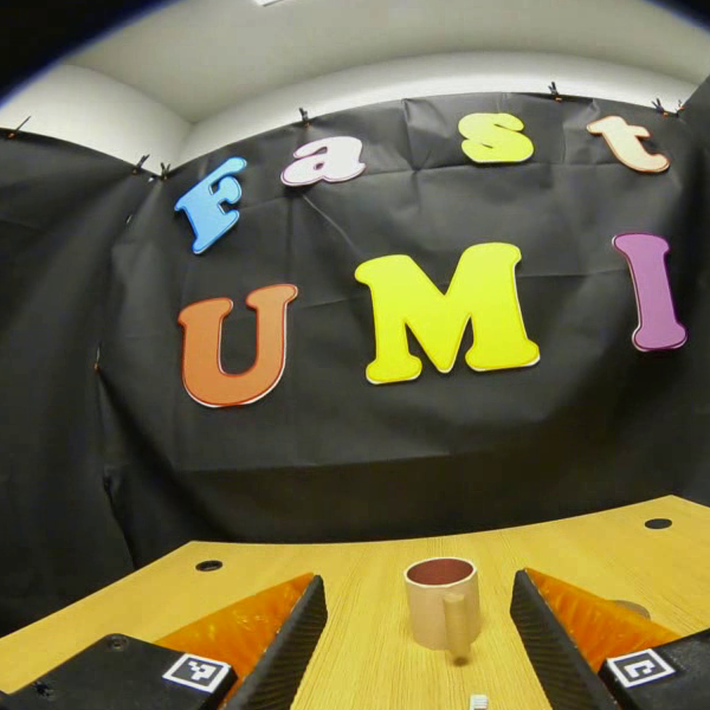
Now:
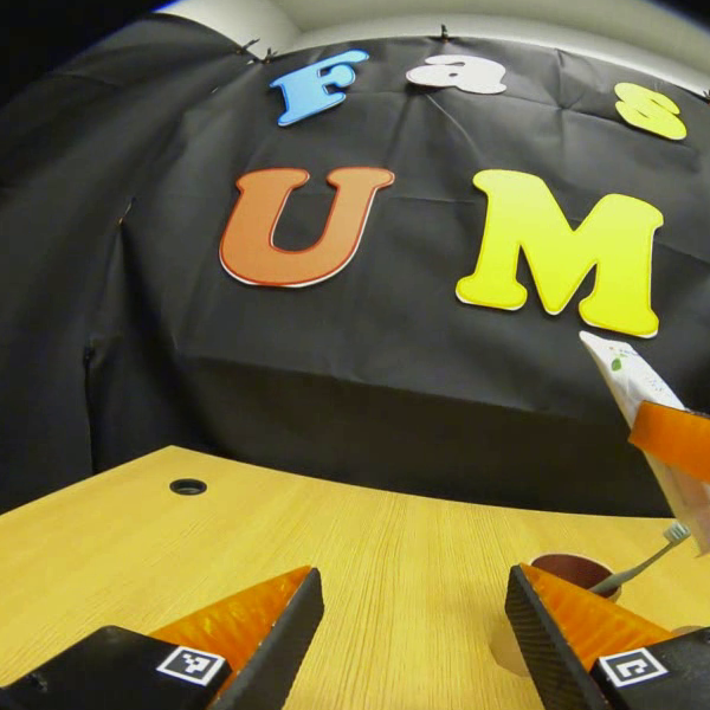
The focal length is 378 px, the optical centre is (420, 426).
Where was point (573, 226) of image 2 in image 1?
[443, 291]
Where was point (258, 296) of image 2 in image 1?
[224, 415]
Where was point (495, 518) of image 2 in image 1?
[448, 545]
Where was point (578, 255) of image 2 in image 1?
[453, 315]
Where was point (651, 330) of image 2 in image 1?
[533, 357]
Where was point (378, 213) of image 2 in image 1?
[293, 325]
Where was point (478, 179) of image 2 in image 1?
[359, 273]
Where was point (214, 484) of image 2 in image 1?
[228, 561]
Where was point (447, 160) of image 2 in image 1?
[332, 261]
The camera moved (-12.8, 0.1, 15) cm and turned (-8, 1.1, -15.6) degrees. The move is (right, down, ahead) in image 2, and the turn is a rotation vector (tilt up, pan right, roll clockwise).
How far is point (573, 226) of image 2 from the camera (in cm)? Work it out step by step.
Match in image 1: (443, 291)
Lens distortion: too large to triangulate
Depth ≈ 51.0 cm
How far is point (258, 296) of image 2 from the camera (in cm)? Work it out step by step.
Match in image 1: (224, 415)
Lens distortion: too large to triangulate
Depth ≈ 53.9 cm
